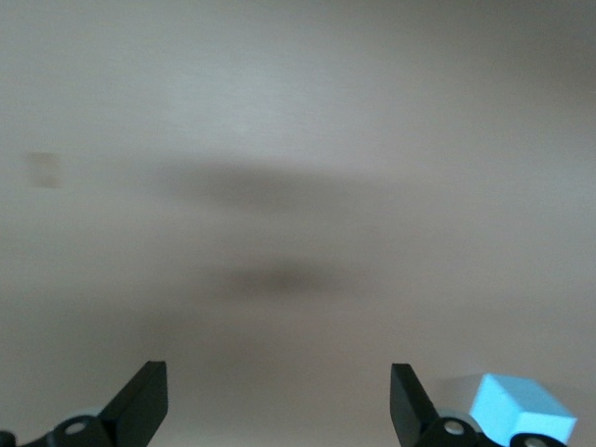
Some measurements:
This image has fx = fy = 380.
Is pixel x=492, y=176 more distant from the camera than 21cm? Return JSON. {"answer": true}
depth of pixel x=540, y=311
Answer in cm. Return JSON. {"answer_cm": 40.0}
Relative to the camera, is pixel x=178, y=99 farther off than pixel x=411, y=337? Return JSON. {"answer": false}
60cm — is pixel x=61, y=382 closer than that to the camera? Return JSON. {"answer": true}
